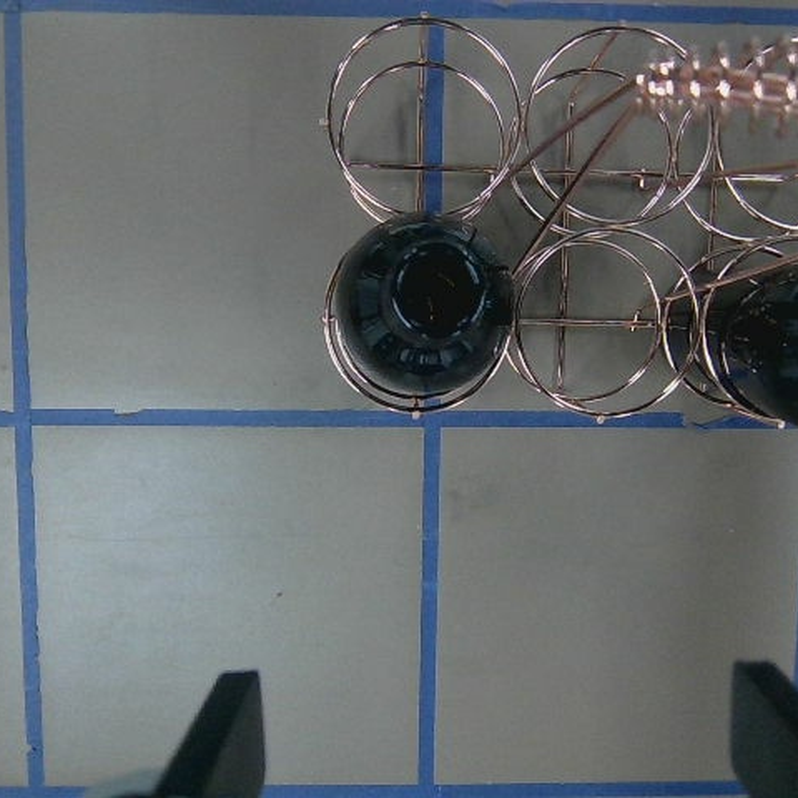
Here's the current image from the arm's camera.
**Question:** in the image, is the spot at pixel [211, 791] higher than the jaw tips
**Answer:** no

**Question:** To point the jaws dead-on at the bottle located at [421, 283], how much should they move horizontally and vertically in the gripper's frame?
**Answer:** 1.7 cm left / 8.6 cm up

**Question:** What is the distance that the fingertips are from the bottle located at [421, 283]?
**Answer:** 16.0 cm

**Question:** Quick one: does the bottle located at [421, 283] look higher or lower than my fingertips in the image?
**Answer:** higher

